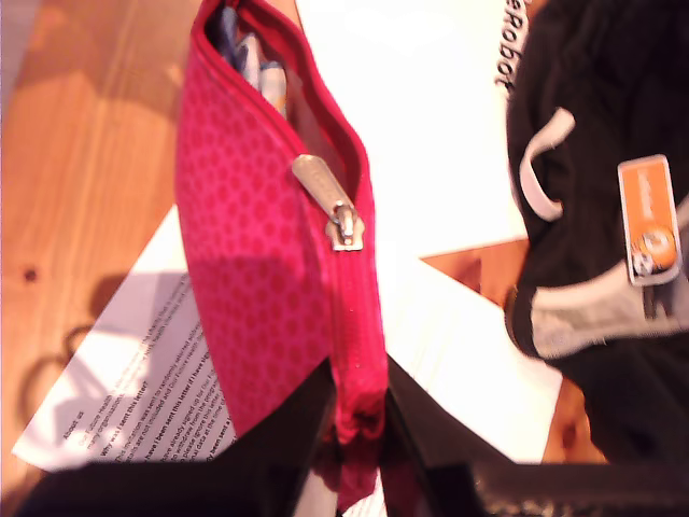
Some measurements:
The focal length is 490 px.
pixel (304, 201) distance to camera	13.1 centimetres
depth at pixel (172, 79)	31.8 centimetres
closer: pixel (254, 94) or pixel (54, 359)	Pixel (254, 94)
pixel (556, 49) camera range	40.1 centimetres
